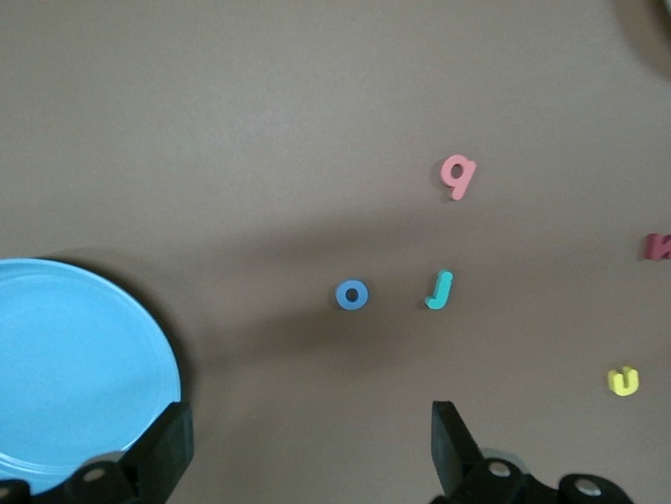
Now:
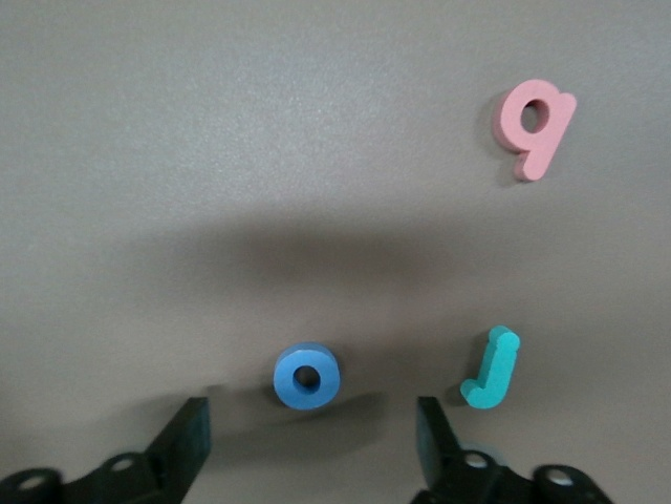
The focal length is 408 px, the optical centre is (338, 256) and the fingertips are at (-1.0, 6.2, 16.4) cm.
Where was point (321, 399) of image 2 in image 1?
[359, 304]
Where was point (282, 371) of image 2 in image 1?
[340, 292]
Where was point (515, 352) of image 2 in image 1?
[450, 281]
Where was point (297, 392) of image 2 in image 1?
[348, 301]
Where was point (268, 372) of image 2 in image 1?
[333, 292]
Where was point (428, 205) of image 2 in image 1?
[408, 211]
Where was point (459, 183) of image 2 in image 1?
[423, 200]
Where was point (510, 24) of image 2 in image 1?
[445, 128]
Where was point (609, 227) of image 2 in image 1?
[494, 222]
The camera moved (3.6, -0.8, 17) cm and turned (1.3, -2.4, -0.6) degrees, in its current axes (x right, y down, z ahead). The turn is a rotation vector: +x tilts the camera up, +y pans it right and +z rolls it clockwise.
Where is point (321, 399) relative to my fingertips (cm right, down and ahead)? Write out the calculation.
In image 1: (359, 304)
Lens distortion: small
Corrected for the turn = (359, 304) rotated by (-1.3, 2.4, 0.6) degrees = (376, 314)
Shift in y = 314 - 399 = -85 px
Pixels from centre = 314 - 256 = 58 px
Depth = (focal length * move down - pixels from centre * move ahead) / shift = (408 * (-0.8) - 58 * 17) / (-85) = (-326.4 - 986) / (-85) = -1312.4 / (-85) = 15.4 cm
Right of the camera = (x - centre x) * depth / focal length = (321 - 338) * 15.4 / 408 = -0.6 cm
Down from the camera = (y - centre y) * depth / focal length = (399 - 256) * 15.4 / 408 = 5.4 cm
Offset = (right, down, depth) - fingertips = (-0.6, 5.4, 15.4) - (-1.0, 6.2, 16.4) = (0.4, -0.8, -1.0) cm
If I closed now, would that point be between the fingertips? yes
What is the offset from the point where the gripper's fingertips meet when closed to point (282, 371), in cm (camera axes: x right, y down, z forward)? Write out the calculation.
In image 1: (340, 292)
Lens distortion: small
Corrected for the turn = (340, 292) rotated by (-1.3, 2.4, 0.6) degrees = (357, 302)
Shift in x = 357 - 282 = 75 px
Pixels from centre = 357 - 338 = 19 px
Depth = (focal length * move right - pixels from centre * move ahead) / shift = (408 * 3.6 - 19 * 17) / 75 = (1468.8 - 323) / 75 = 1145.8 / 75 = 15.3 cm
Right of the camera = (x - centre x) * depth / focal length = (282 - 338) * 15.3 / 408 = -2.1 cm
Down from the camera = (y - centre y) * depth / focal length = (371 - 256) * 15.3 / 408 = 4.3 cm
Offset = (right, down, depth) - fingertips = (-2.1, 4.3, 15.3) - (-1.0, 6.2, 16.4) = (-1.1, -1.9, -1.1) cm
If I closed now, would that point be between the fingertips? no
